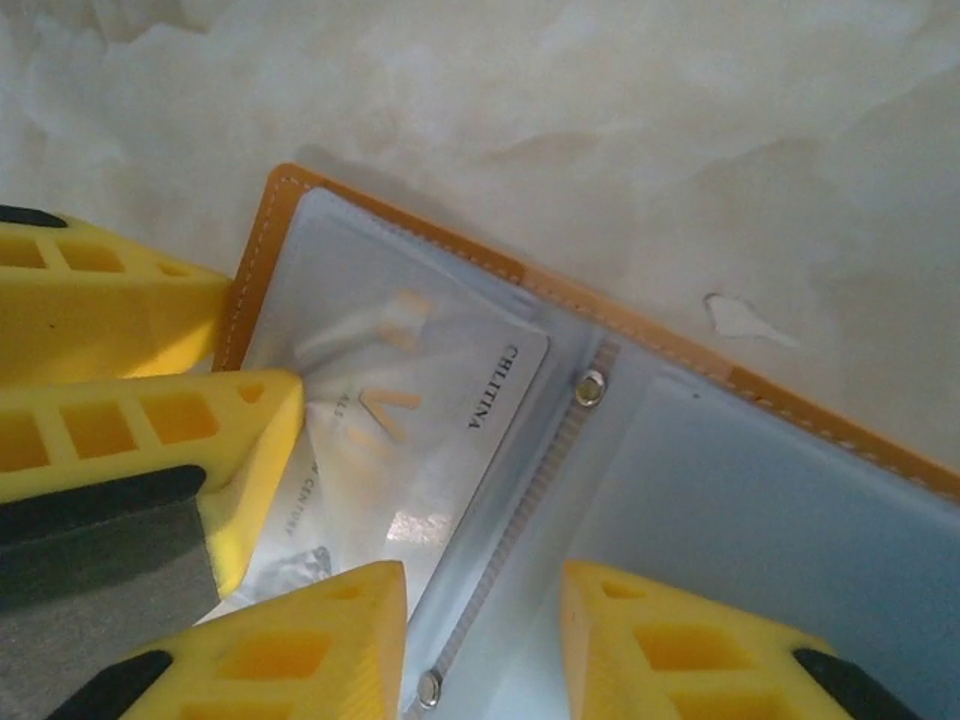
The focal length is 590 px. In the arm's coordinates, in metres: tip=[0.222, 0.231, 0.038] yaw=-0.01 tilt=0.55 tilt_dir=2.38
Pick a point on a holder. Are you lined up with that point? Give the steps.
Holder: at (750, 512)
Where the gripper would land: (527, 542)
Error right in the image: about 0.039 m
Error up in the image: about 0.011 m
Image right, in the arm's axes = (cos(yaw), sin(yaw)) = (cos(-0.01), sin(-0.01)) = (1.000, -0.010)
Image up, in the arm's axes = (-sin(yaw), cos(yaw)) = (0.010, 1.000)
Move = error right * image right + error up * image up = 0.039 * (1.000, -0.010) + 0.011 * (0.010, 1.000) = (0.039, 0.011) m
New position = tip + move = (0.222, 0.231) + (0.039, 0.011) = (0.261, 0.242) m
Length of the move = sqrt(0.039^2 + 0.011^2) = 0.041 m
Lined up (within 0.02 m)? 0.041 >= 0.02, so no
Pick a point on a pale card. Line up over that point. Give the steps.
Pale card: at (437, 422)
Where the gripper would land: (527, 542)
Error right in the image: about -0.018 m
Error up in the image: about 0.023 m
Image right, in the arm's axes = (cos(yaw), sin(yaw)) = (cos(-0.01), sin(-0.01)) = (1.000, -0.010)
Image up, in the arm's axes = (-sin(yaw), cos(yaw)) = (0.010, 1.000)
Move = error right * image right + error up * image up = -0.018 * (1.000, -0.010) + 0.023 * (0.010, 1.000) = (-0.018, 0.023) m
New position = tip + move = (0.222, 0.231) + (-0.018, 0.023) = (0.204, 0.254) m
Length of the move = sqrt((-0.018)^2 + 0.023^2) = 0.029 m
Already lined up (within 0.02 m)? 0.029 >= 0.02, so no
